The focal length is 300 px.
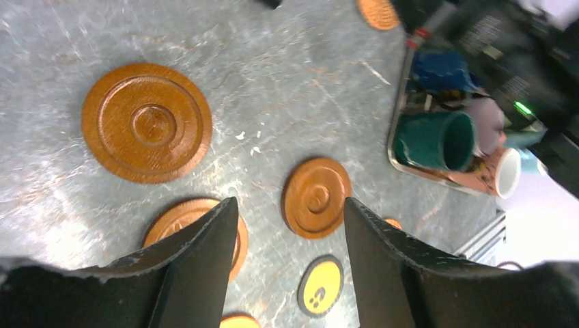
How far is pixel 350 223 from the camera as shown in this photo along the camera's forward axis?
126 mm

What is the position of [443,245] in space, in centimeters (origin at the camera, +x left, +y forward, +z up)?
(-30.2, 59.5, -16.2)

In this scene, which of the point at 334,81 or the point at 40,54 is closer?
the point at 40,54

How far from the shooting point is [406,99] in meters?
0.471

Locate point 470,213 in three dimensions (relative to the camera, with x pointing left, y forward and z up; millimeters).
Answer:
(-386, 643, -105)

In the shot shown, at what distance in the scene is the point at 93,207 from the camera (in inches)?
10.18

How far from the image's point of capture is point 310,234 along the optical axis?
385 mm

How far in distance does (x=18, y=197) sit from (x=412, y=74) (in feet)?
1.640

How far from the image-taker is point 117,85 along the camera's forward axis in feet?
0.819

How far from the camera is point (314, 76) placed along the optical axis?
372 mm

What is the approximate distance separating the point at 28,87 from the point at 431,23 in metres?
0.344

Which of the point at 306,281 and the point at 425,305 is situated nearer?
the point at 425,305

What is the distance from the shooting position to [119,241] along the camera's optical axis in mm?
273

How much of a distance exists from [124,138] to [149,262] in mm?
226

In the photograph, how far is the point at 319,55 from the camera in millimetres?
372

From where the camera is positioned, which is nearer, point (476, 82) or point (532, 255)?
point (476, 82)

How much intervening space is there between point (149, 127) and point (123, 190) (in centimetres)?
6.3
